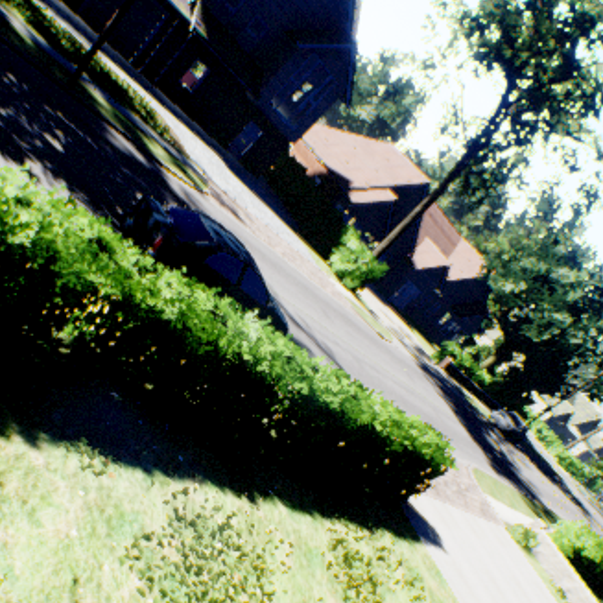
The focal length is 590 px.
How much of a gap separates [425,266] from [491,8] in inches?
873

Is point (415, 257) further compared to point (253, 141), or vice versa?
point (415, 257)

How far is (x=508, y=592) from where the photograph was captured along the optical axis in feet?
54.0

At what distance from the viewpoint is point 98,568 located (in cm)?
543

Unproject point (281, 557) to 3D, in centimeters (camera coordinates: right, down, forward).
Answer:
(-30, 383, 834)

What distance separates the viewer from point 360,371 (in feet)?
72.9

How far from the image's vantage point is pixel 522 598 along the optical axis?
56.6 ft

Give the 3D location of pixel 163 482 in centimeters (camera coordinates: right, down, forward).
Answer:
(-183, 239, 736)

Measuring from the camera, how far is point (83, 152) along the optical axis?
49.5 ft

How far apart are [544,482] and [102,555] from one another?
4661 centimetres

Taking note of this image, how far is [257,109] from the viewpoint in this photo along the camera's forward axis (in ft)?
120

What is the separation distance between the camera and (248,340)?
875 centimetres

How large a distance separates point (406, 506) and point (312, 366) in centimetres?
651

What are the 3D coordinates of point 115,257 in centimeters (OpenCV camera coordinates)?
(-240, -54, 748)

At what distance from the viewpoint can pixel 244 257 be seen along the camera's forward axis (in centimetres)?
1285

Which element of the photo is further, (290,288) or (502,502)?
(502,502)

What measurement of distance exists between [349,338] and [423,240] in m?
29.4

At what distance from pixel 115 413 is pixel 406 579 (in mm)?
7250

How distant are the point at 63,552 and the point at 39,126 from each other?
1140 centimetres

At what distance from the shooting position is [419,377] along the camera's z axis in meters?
33.2

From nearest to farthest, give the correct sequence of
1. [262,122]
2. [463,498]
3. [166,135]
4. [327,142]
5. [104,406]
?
[104,406] < [463,498] < [166,135] < [262,122] < [327,142]

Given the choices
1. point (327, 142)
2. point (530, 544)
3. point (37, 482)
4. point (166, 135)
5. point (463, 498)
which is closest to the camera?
point (37, 482)

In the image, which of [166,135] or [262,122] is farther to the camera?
[262,122]
